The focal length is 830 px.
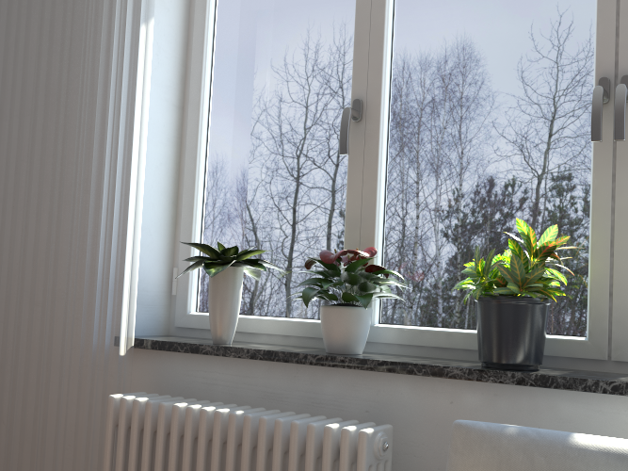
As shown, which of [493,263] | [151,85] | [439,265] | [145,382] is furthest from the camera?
[151,85]

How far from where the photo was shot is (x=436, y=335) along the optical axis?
2389 millimetres

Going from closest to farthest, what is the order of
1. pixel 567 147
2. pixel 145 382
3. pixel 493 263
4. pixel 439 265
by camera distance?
pixel 493 263
pixel 567 147
pixel 439 265
pixel 145 382

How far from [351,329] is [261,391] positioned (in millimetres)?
336

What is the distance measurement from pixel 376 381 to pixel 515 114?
0.85 m

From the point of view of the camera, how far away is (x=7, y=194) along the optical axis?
9.82ft

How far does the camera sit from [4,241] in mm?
2983

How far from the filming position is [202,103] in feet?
9.71

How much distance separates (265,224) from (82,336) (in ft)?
2.27

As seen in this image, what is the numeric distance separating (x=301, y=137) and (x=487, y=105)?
65cm

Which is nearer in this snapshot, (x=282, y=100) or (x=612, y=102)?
(x=612, y=102)

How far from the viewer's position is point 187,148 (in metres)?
2.96

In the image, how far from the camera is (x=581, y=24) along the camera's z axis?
228 centimetres

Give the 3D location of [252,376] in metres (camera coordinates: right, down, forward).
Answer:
(-0.18, 0.41, 2.46)

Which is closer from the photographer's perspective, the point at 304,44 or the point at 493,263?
the point at 493,263

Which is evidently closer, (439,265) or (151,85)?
(439,265)

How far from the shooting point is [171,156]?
2.95 metres

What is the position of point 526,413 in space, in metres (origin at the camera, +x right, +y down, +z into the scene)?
(0.52, 0.43, 2.01)

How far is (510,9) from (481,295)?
87 centimetres

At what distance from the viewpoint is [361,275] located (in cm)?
236

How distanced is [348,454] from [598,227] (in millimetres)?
876

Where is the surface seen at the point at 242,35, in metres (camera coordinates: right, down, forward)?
(-0.25, -0.70, 2.93)

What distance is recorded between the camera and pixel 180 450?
2.35 meters
